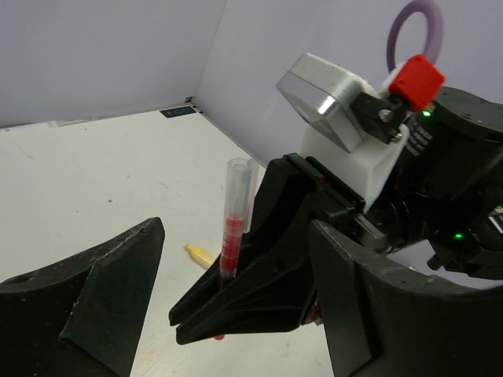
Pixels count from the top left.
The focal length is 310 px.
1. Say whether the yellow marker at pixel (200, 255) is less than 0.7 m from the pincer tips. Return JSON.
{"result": true}
